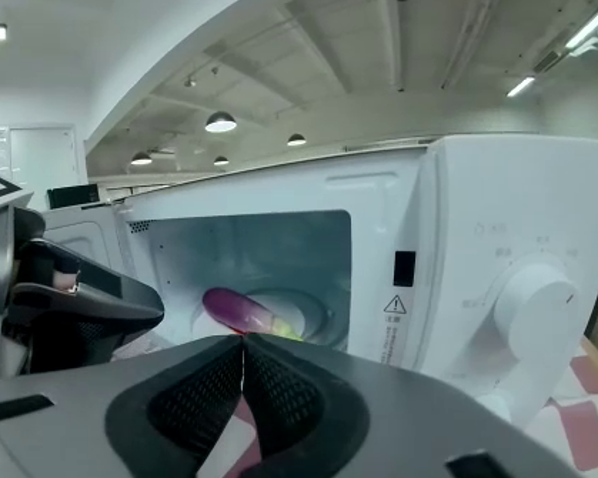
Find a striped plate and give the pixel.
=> I can't find the striped plate in this picture.
Find the round plate. Give the pixel, then the depth in m.
=> <301, 316>, 0.32 m
